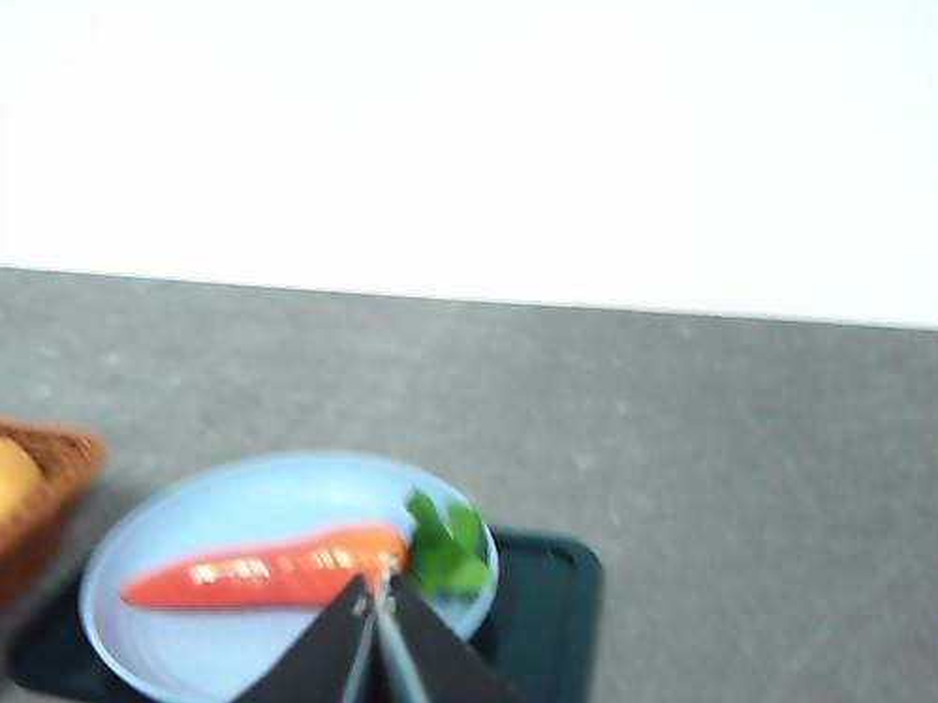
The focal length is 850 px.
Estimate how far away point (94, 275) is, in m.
0.911
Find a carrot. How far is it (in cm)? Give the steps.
Position in the image: (305, 570)
Endpoints: (134, 604), (405, 549)
Apparent span = sqrt((405 - 134)^2 + (604 - 549)^2) = 277 px
Physical span: about 13.4 cm
Distance from the camera = focal length * physical span / apparent span = 850 * 13.4 / 277 = 41.1 cm
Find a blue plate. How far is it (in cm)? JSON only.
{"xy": [187, 658], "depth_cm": 39.5}
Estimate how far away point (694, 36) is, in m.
0.639
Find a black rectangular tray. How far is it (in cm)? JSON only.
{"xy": [534, 636], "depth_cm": 40.4}
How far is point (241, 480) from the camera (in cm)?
48.8
